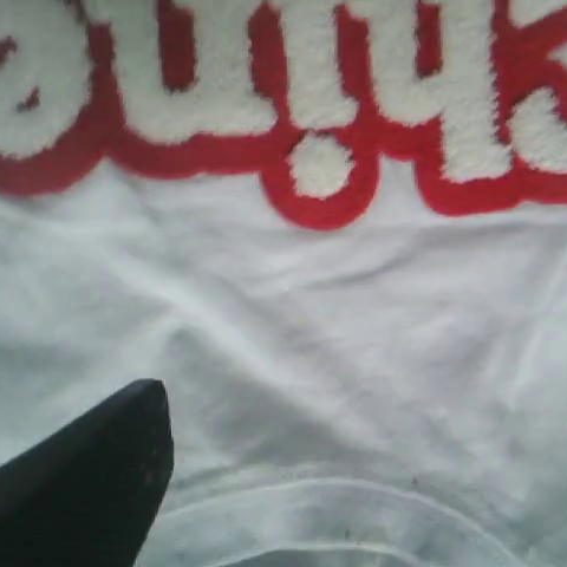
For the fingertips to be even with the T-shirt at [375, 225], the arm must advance 8 cm.
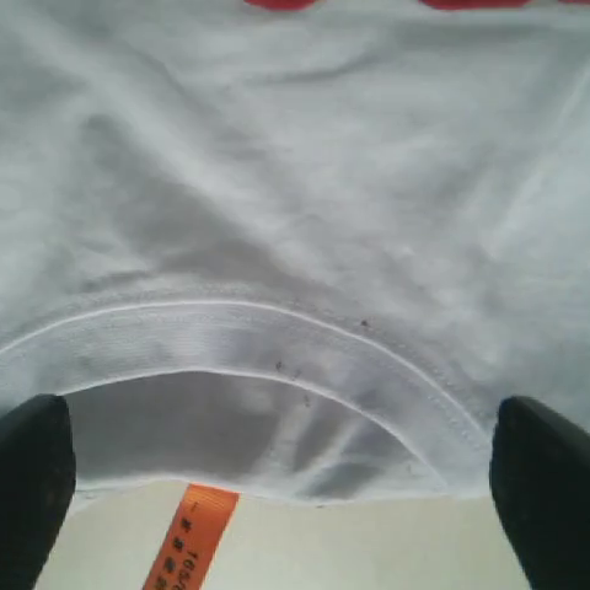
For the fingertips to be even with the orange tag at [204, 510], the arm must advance 4 cm.
